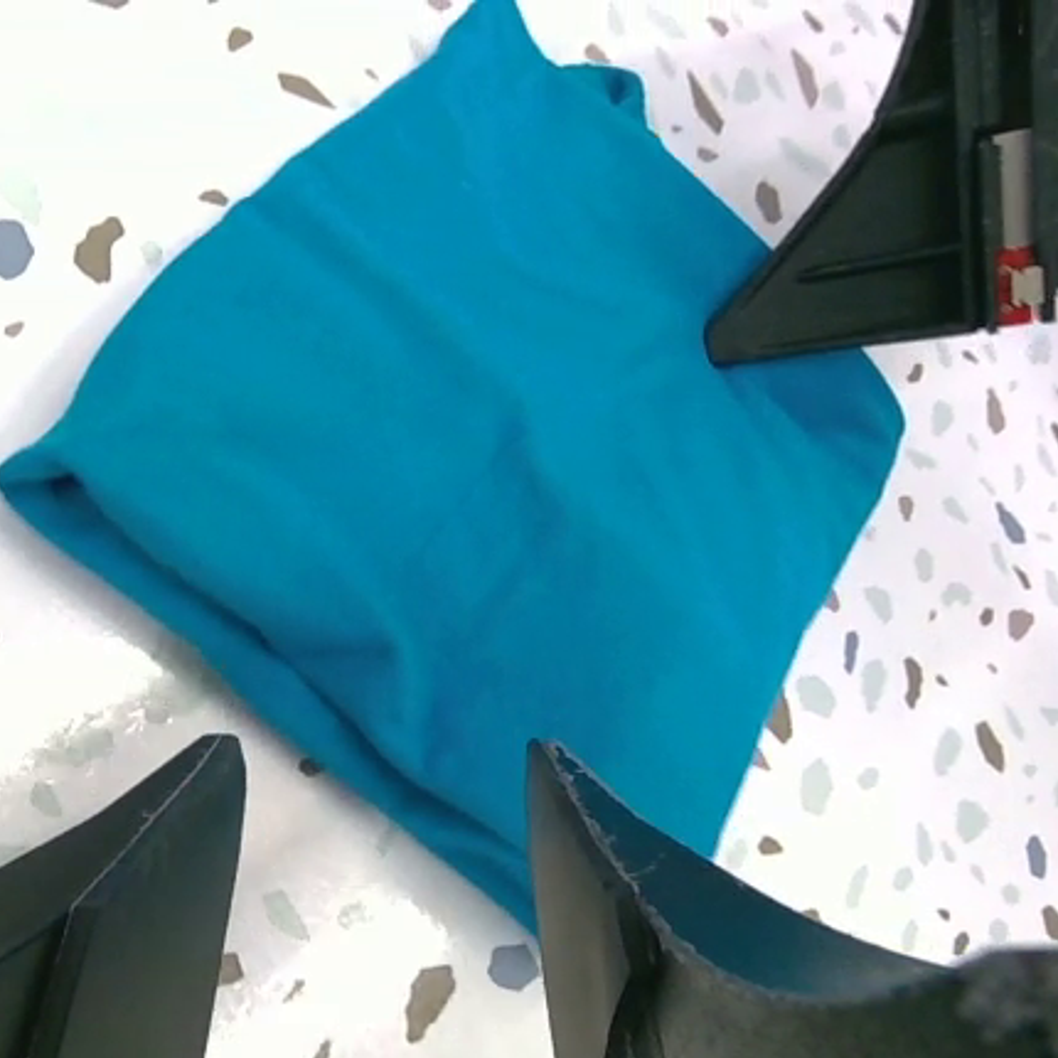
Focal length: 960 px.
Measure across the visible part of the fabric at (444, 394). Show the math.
True size ≈ 20.4 cm
Opposite edges: (229, 213), (780, 677)
Size in pixels = √((780 − 229)² + (677 − 213)²) = 720 px
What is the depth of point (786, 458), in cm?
31.5
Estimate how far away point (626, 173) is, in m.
0.311
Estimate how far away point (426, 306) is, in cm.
26.1
